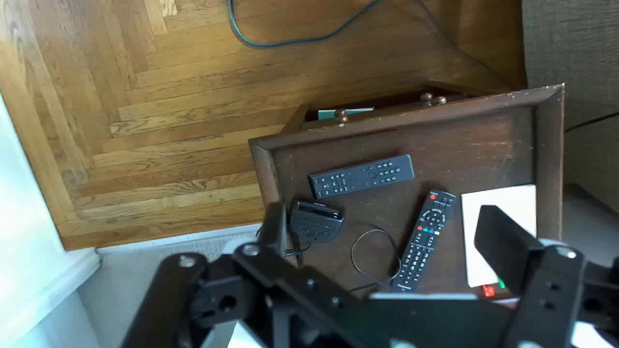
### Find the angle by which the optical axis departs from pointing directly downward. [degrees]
19

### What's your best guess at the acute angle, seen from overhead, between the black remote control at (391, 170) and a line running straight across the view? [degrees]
15

